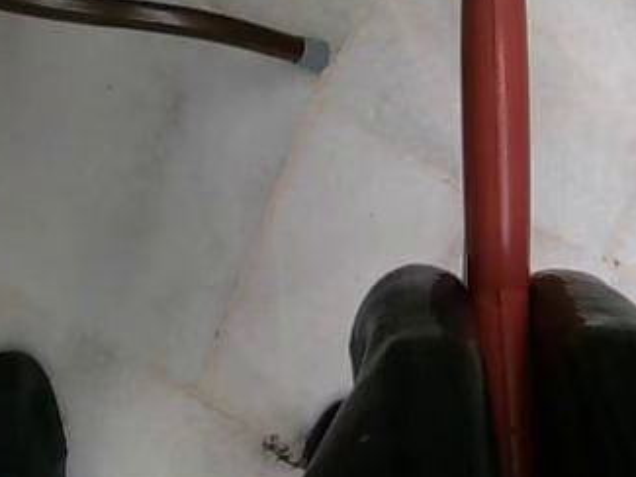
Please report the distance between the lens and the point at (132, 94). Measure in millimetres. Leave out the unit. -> 643
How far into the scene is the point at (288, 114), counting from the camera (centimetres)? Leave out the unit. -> 63.3
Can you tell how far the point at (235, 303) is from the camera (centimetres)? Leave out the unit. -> 63.9
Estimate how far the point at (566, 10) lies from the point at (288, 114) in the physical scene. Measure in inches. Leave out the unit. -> 9.3
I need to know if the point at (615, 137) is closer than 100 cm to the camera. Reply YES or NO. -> YES
